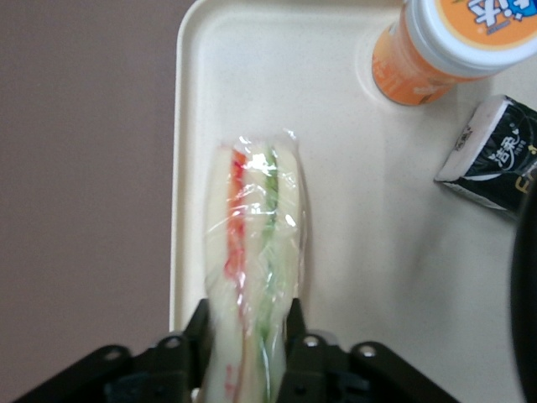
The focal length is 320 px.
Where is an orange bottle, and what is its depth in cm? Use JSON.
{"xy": [440, 47], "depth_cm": 11.7}
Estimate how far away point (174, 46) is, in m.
0.20
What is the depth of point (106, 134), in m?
0.21
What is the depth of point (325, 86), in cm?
19.7
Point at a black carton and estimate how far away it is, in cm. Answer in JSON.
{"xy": [494, 155], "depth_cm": 16.7}
